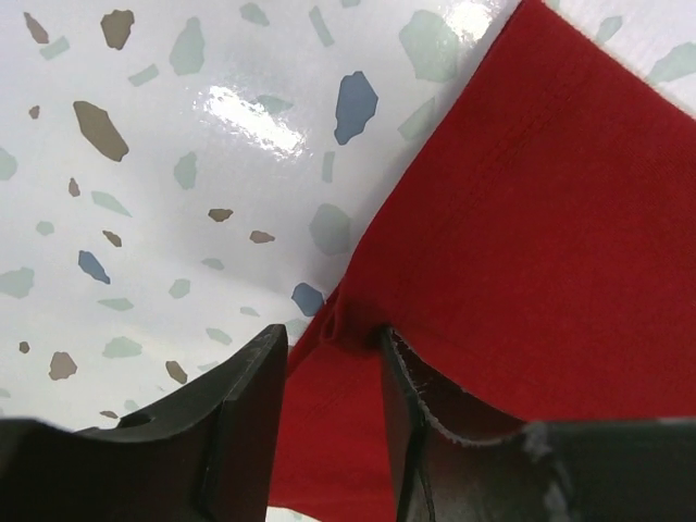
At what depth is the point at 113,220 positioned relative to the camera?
156 mm

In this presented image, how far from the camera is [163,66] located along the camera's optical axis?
0.129 meters

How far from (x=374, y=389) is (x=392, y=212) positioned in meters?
0.080

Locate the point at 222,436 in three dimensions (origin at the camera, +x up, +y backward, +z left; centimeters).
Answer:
(-3.0, -7.3, 2.3)

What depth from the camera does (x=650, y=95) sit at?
117mm

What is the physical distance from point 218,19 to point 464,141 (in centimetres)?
8.1

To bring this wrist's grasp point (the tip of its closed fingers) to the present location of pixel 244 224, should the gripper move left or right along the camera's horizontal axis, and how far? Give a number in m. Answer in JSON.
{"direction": "left", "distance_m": 0.032}

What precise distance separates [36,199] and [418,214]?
0.139 metres

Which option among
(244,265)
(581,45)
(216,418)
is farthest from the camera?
(244,265)

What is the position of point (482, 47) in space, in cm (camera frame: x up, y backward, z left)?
(6.2, -11.9, -3.6)

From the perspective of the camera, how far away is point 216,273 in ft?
0.535

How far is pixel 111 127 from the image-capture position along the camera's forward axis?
0.456 feet

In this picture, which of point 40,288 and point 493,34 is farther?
point 40,288

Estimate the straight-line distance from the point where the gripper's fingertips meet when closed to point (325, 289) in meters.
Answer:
0.021

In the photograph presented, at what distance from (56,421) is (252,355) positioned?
170 mm

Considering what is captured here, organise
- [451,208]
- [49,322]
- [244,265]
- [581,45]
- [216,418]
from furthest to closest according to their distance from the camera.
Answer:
1. [49,322]
2. [244,265]
3. [451,208]
4. [581,45]
5. [216,418]

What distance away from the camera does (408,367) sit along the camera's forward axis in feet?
0.341

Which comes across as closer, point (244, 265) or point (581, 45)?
point (581, 45)

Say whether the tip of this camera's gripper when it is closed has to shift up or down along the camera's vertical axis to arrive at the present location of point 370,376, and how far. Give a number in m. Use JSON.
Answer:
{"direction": "down", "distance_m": 0.022}

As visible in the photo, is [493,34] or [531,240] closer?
[493,34]

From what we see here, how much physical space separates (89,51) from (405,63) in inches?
3.79

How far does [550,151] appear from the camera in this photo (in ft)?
0.417

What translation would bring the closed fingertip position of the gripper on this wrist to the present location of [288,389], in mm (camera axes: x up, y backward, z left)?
(-30, -34, 20)

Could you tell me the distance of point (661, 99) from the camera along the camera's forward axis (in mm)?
118

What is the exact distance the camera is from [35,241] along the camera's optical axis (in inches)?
6.41

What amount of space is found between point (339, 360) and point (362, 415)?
0.111 feet

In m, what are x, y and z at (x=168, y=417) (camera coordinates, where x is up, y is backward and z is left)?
(-0.027, -0.073, 0.033)
